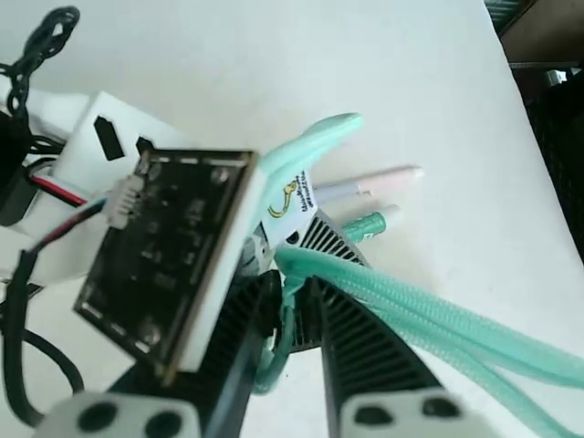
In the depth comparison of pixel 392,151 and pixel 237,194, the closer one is pixel 237,194.
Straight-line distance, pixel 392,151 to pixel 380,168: 0.02 meters.
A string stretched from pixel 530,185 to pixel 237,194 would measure 0.44 meters.
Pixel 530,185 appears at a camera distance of 0.45 meters.
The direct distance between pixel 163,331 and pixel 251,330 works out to 0.02 meters.
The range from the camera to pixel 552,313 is 0.42 meters.
